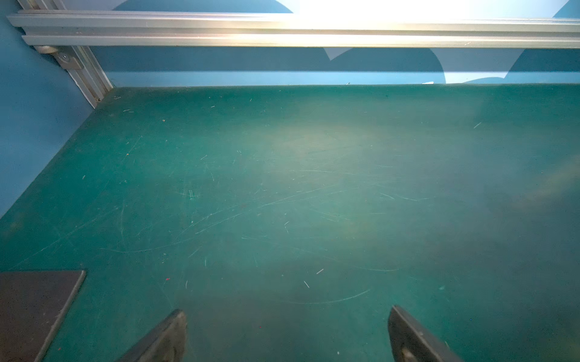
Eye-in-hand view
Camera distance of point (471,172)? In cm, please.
23.9 cm
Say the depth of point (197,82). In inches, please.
13.9 in
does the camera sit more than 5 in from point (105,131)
yes
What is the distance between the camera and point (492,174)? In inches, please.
9.3 in
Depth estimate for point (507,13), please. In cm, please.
33.1 cm
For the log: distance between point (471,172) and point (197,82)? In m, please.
0.422 m
